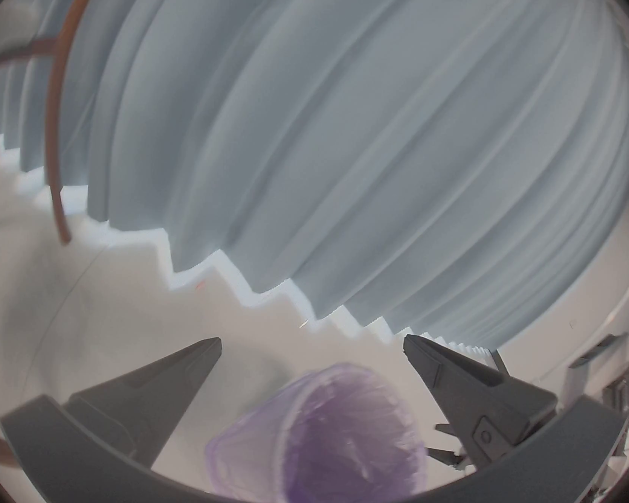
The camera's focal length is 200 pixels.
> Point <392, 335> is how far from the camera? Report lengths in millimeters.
771 mm, roughly.
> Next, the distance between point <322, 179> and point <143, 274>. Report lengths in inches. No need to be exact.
17 in or so.
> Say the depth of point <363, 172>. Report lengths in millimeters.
Around 334 mm.
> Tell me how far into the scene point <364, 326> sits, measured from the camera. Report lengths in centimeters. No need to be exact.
I'd estimate 65 cm.
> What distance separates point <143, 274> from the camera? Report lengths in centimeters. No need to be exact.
35 cm, roughly.
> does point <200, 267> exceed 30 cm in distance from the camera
Yes
